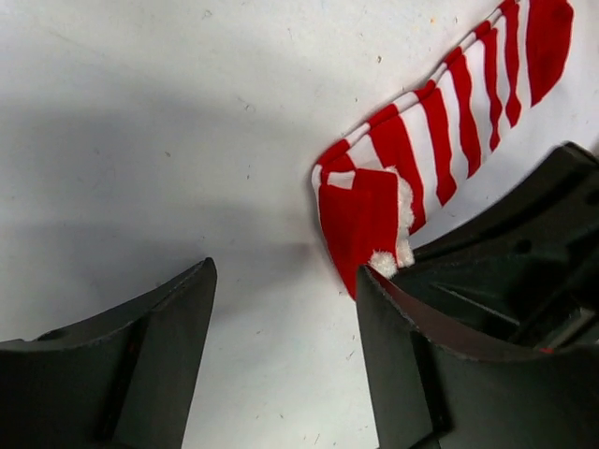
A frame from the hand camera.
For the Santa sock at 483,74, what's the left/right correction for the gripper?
12 centimeters right

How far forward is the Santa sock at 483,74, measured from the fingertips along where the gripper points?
14 centimeters

